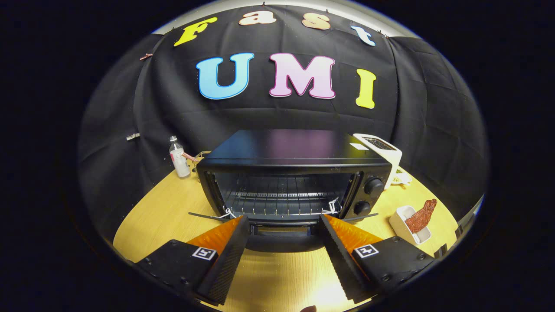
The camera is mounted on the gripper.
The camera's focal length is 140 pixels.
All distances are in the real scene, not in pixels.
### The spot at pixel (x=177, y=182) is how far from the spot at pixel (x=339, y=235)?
23.1 inches

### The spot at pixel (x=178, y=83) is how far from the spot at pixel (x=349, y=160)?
35.7 inches

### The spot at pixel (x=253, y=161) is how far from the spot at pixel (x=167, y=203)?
15.8 inches

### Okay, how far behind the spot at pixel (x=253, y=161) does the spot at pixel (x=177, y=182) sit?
10.1 inches

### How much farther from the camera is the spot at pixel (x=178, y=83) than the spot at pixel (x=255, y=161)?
12.6 inches

